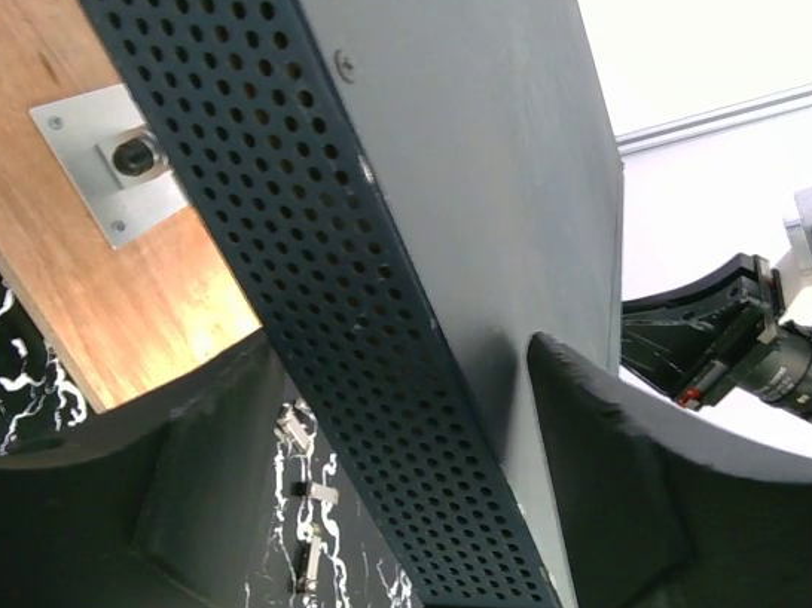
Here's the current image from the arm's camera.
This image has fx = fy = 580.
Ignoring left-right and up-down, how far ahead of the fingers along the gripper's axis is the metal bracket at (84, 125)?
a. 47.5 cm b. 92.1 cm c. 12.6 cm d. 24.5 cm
d.
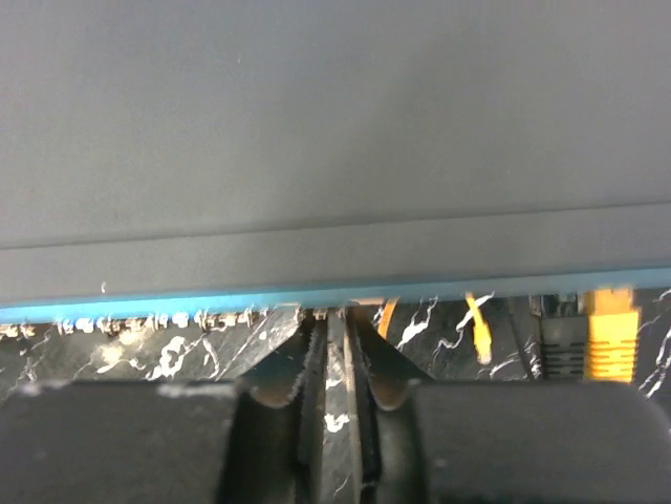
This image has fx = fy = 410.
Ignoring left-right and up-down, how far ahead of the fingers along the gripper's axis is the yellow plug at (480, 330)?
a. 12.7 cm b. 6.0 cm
a.
